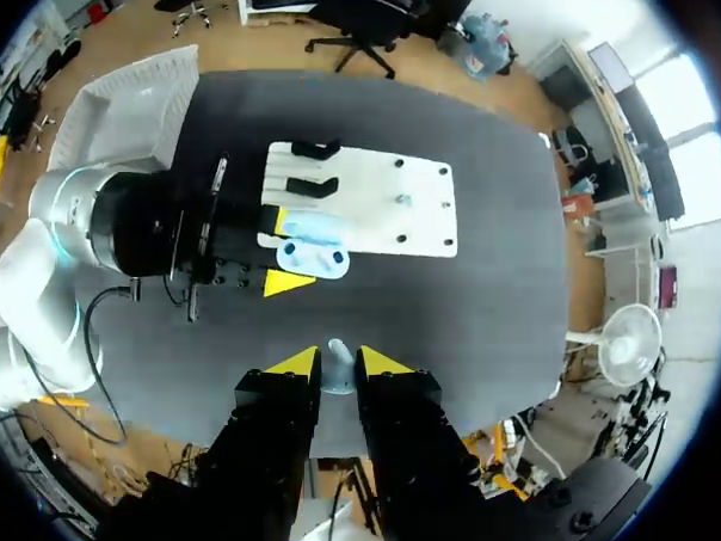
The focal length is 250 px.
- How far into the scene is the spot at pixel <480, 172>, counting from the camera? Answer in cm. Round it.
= 41
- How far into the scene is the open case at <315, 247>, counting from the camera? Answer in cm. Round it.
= 17
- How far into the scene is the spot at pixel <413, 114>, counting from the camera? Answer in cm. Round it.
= 39
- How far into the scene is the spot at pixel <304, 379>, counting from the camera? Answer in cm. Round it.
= 8
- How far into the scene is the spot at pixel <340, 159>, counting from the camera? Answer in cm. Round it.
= 35
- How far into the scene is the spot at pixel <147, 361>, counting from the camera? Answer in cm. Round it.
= 27
